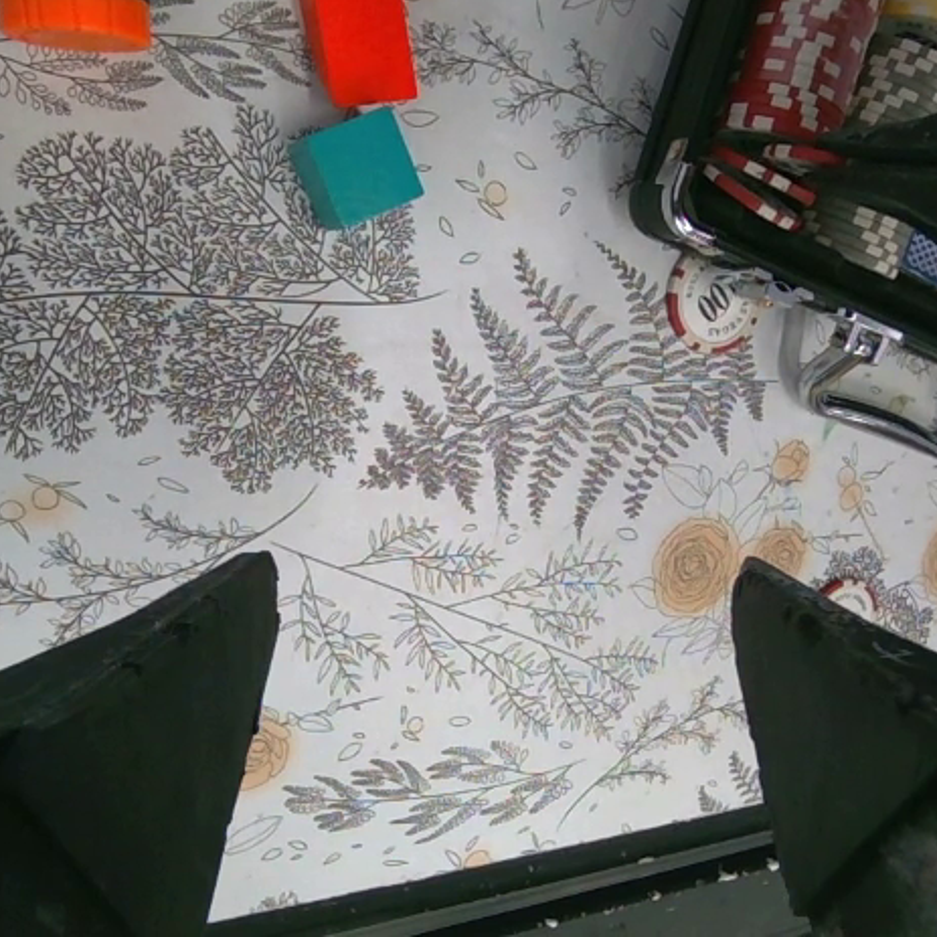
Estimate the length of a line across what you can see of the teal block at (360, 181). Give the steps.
Real size: about 2.4 cm
Opposite edges: (338, 126), (374, 216)
Size in pixels = sqrt((374 - 338)^2 + (216 - 126)^2) = 97 px
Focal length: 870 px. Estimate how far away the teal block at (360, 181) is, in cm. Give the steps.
Depth = focal length * real size / size in pixels = 870 * 2.4 / 97 = 21.5 cm
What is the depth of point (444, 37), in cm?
25.4
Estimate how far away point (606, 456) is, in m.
0.309
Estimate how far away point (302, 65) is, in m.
0.240
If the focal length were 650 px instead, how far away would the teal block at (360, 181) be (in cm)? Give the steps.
Depth = focal length * real size / size in pixels = 650 * 2.4 / 97 = 16.1 cm
